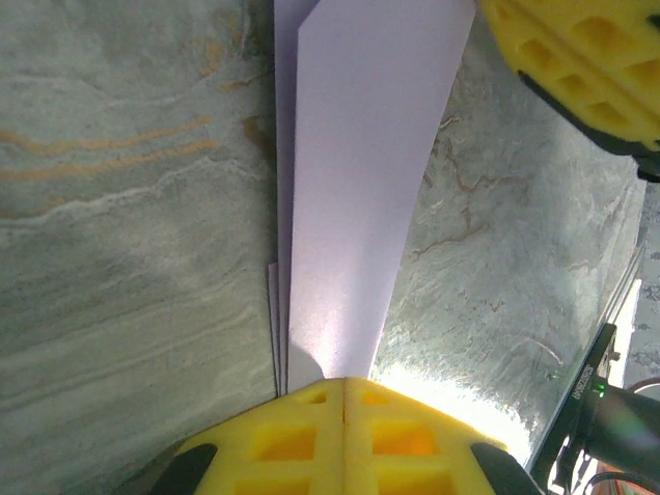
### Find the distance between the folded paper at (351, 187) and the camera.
8.6 cm.

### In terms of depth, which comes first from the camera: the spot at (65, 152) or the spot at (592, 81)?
The spot at (65, 152).

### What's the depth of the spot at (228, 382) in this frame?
7.3 cm.

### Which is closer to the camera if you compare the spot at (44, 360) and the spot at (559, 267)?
The spot at (44, 360).

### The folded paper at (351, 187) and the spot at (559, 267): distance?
19.0 cm.

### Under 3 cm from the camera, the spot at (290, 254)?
No.

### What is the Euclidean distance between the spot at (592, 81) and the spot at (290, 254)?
7.9 cm.

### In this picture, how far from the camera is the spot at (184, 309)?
6.4 cm.

